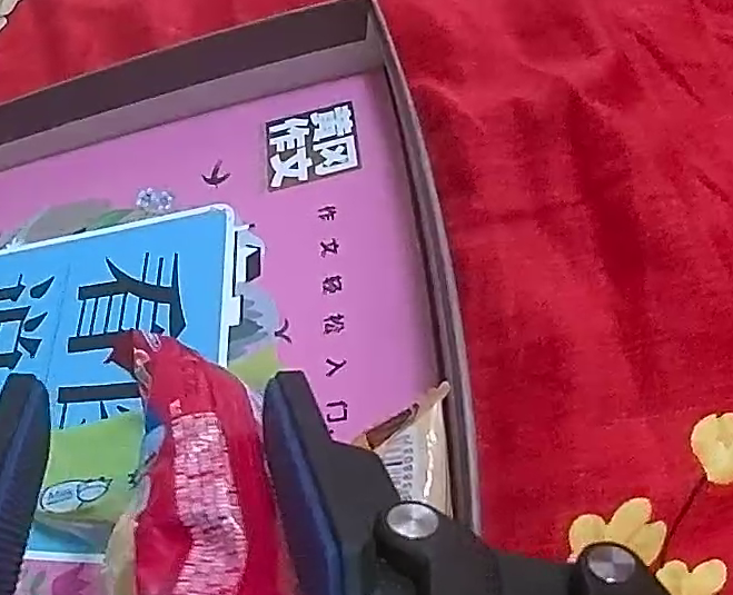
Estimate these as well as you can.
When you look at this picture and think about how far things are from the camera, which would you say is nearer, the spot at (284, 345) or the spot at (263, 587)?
the spot at (263, 587)

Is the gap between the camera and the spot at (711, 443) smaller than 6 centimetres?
no

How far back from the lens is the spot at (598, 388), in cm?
about 16.0 centimetres

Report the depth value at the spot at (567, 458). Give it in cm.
about 15.4 centimetres

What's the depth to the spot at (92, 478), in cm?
about 16.6 centimetres

